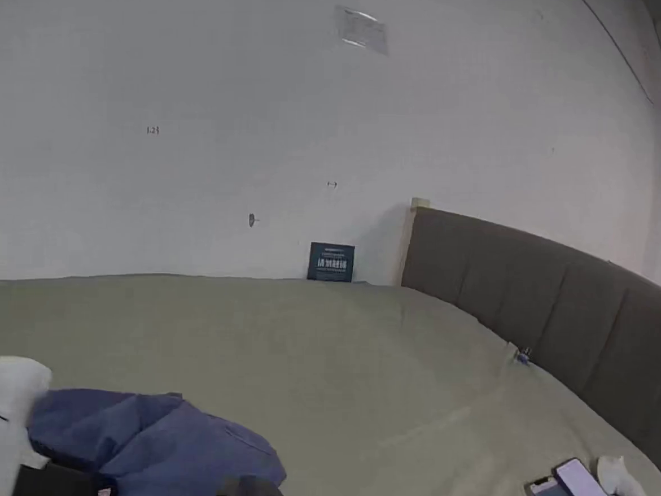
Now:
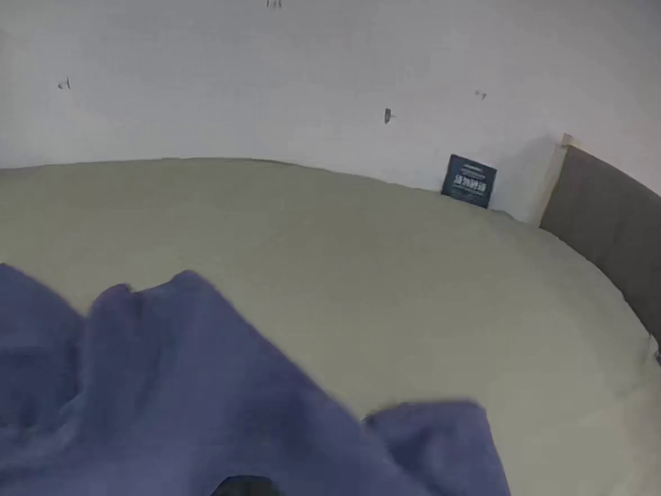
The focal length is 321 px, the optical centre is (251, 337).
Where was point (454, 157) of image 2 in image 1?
[314, 244]
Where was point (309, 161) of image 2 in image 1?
[189, 269]
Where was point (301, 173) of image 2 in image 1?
[180, 282]
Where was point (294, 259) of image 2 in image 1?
[164, 357]
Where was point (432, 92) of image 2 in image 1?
[288, 192]
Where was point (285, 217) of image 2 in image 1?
[161, 324]
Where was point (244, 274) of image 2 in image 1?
[125, 373]
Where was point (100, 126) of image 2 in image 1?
[11, 246]
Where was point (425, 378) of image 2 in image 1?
[260, 426]
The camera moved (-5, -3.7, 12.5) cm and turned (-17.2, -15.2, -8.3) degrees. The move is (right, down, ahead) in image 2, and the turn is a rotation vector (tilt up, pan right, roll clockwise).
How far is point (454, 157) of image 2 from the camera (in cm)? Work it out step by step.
In image 1: (314, 244)
Lens distortion: too large to triangulate
Depth by eye ≈ 73.3 cm
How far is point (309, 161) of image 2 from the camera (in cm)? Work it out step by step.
In image 1: (189, 269)
Lens distortion: too large to triangulate
Depth by eye ≈ 82.3 cm
